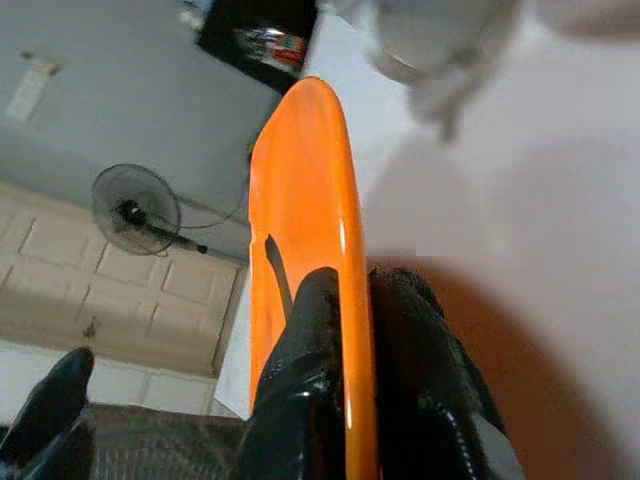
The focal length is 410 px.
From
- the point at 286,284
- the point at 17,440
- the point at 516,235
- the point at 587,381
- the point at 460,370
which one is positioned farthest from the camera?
the point at 17,440

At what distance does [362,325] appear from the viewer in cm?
6.4

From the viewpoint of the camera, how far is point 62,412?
0.846ft

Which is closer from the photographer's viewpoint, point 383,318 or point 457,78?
point 383,318

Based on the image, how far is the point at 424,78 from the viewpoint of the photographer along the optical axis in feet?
0.773

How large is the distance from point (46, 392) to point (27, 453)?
1.33 inches

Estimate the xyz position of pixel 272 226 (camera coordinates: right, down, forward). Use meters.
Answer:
(-0.024, -0.005, 0.207)

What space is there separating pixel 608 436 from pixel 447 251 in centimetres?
8.9

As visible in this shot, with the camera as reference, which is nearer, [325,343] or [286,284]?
[325,343]

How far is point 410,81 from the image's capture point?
0.245m

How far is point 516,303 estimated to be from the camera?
0.142 meters

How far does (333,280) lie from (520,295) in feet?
0.304

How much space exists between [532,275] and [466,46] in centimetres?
13.4

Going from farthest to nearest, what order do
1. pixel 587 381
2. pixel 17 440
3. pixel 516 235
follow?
1. pixel 17 440
2. pixel 516 235
3. pixel 587 381

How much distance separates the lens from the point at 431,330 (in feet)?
0.218

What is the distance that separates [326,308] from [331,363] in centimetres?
1.2

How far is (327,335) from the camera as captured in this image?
6.6 cm

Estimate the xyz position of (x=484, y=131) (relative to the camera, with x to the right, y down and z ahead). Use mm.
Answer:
(74, -47, 182)

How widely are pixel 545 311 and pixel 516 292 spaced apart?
13 mm

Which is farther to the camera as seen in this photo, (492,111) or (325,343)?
(492,111)

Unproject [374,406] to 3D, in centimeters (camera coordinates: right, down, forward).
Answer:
(0.8, 2.6, 6.1)

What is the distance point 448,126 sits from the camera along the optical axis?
20.6 centimetres

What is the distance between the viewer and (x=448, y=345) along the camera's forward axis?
0.065 m
